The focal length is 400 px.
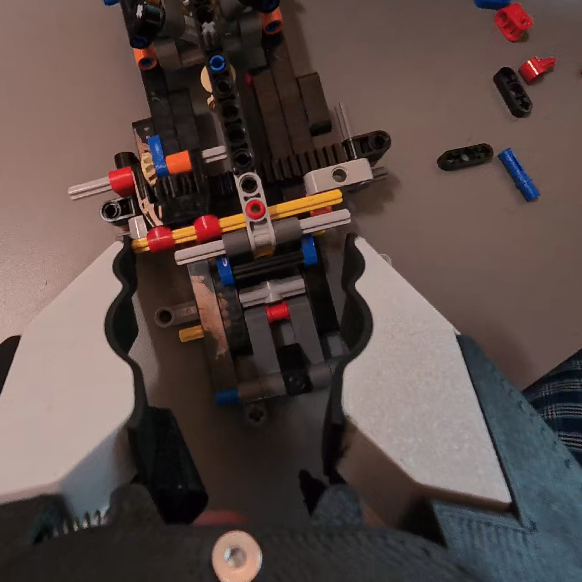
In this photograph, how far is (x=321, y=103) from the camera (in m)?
0.15

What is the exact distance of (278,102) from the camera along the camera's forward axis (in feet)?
0.48

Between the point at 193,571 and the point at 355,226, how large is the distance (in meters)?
0.14

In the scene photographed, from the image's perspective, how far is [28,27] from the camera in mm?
154

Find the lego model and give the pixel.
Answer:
[217, 123]

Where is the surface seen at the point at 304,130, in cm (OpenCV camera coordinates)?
(0.3, -6.0, 14.8)

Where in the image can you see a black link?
[465,156]

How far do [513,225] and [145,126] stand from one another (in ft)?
0.51

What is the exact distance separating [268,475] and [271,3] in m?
0.16

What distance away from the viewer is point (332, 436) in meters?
0.08

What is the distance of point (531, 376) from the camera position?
0.17 m

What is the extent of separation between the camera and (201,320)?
0.14 m

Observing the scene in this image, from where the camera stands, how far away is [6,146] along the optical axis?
145 millimetres

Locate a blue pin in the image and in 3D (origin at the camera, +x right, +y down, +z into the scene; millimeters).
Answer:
[517, 172], at (93, -51, 183)

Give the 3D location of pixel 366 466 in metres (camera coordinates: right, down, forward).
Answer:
(0.012, 0.029, 0.070)

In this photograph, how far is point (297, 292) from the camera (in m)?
0.14
